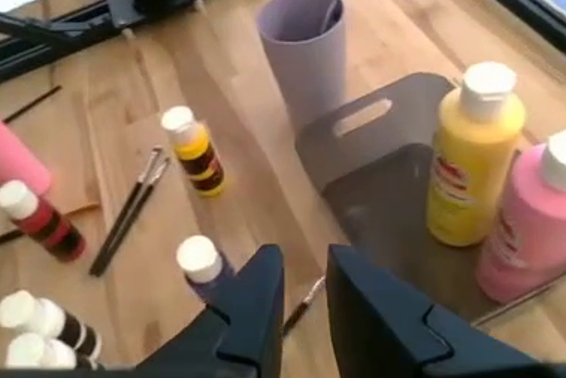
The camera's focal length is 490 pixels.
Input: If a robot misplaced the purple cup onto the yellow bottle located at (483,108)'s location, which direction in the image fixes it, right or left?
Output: Left.
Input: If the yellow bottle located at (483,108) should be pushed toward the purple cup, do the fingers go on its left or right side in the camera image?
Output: Right.
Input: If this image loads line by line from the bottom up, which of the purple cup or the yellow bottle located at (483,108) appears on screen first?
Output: The yellow bottle.
